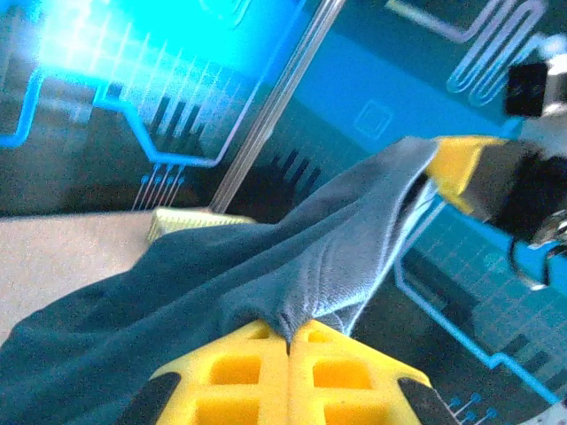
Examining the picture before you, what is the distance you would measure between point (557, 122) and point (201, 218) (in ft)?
2.330

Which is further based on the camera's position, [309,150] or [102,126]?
[309,150]

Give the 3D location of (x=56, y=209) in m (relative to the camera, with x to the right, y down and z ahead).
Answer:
(-0.465, -0.005, 0.699)

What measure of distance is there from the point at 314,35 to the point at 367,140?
29.4cm

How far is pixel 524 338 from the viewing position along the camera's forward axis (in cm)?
67.6

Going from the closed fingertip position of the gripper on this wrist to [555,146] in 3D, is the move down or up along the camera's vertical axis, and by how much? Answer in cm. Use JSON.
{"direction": "up", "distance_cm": 8.3}

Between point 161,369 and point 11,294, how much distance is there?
23.55 inches

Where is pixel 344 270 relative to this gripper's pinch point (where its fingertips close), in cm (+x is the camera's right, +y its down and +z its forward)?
(1.7, -1.7, 1.0)

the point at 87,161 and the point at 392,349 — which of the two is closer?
the point at 87,161

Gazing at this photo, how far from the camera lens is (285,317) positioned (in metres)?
0.082

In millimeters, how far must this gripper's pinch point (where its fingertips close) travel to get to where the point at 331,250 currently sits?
30

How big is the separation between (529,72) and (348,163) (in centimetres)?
60.2

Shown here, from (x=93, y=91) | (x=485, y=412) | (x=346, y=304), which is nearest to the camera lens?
(x=346, y=304)

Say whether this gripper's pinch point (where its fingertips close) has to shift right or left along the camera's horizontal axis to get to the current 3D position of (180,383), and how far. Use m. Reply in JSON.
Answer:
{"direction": "left", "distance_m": 0.019}

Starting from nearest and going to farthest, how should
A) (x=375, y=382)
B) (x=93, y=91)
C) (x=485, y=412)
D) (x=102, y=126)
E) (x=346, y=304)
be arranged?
1. (x=375, y=382)
2. (x=346, y=304)
3. (x=93, y=91)
4. (x=102, y=126)
5. (x=485, y=412)

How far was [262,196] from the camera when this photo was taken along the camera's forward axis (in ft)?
3.286

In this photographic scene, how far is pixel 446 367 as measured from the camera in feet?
2.477

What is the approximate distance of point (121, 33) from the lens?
0.574 metres

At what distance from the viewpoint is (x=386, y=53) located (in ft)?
2.562

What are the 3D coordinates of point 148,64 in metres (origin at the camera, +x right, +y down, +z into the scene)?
(-0.253, -0.277, 0.640)

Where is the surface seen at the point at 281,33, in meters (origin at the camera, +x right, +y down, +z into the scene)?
(-0.005, -0.426, 0.817)

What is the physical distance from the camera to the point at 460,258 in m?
0.731

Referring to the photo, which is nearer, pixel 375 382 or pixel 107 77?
pixel 375 382

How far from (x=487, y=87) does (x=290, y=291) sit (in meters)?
0.764

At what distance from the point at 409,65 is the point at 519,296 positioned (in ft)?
1.741

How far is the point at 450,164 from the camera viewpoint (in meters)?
0.236

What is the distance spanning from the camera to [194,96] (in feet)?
2.508
